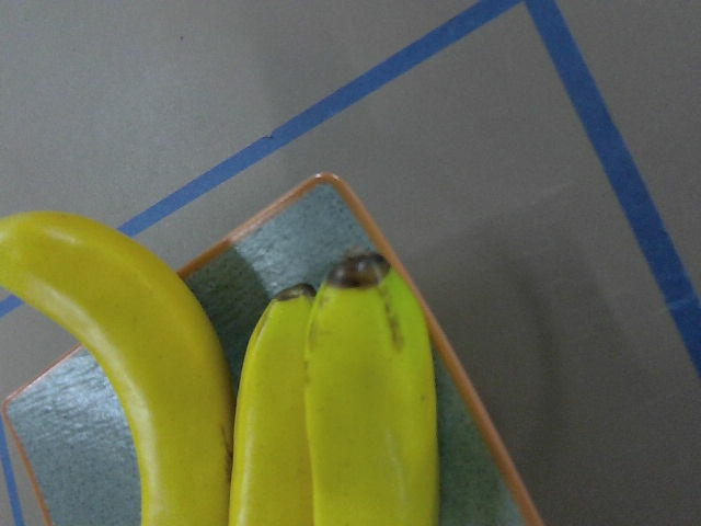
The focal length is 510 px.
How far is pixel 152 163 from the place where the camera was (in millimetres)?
293

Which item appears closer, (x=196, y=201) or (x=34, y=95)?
(x=196, y=201)

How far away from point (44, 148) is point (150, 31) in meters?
0.112

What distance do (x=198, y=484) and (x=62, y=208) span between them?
0.223 meters

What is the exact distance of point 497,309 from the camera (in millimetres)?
210

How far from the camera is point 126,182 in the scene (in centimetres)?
30.2

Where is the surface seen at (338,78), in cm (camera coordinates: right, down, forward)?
(-0.5, -8.9, 24.3)

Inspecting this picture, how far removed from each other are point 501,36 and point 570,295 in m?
0.110

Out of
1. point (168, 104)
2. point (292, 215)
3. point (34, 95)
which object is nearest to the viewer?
point (292, 215)

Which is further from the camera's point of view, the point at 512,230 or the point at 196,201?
the point at 196,201

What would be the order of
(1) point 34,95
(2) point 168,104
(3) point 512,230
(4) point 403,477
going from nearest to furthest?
1. (4) point 403,477
2. (3) point 512,230
3. (2) point 168,104
4. (1) point 34,95

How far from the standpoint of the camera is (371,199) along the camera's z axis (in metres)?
0.234

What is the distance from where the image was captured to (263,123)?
0.261m

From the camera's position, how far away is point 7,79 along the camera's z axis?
13.95 inches

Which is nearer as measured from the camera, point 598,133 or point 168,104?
point 598,133

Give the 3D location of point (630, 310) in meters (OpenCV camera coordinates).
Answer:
(0.104, 0.017, 0.189)

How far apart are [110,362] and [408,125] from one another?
0.155m

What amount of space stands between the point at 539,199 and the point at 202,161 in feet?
0.578

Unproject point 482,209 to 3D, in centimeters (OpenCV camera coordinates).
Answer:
(5.5, -2.3, 21.3)

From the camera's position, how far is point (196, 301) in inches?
7.55

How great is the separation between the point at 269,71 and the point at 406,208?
4.10 inches

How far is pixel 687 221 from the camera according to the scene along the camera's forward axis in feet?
0.597

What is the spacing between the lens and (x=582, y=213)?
197 mm
